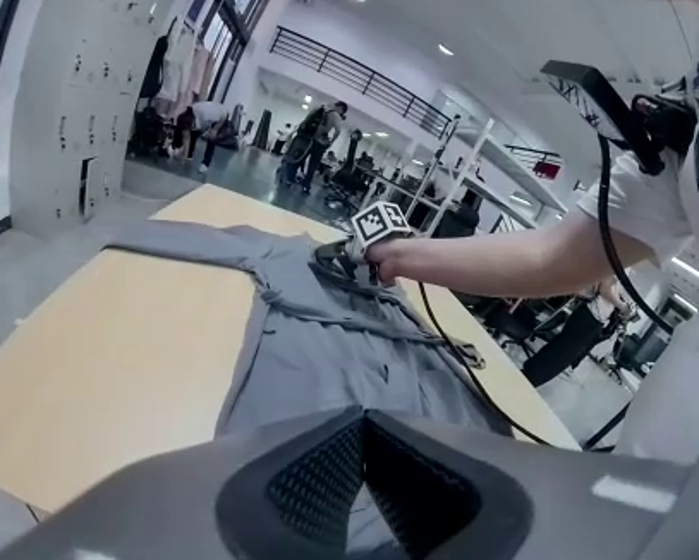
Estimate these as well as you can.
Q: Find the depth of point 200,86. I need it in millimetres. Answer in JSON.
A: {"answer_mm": 2529}
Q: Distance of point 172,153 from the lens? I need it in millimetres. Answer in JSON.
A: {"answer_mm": 2793}
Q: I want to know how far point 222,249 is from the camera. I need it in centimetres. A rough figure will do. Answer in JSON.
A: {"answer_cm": 51}
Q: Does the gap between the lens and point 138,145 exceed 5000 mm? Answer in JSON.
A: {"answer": false}
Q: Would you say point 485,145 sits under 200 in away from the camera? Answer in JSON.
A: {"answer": true}
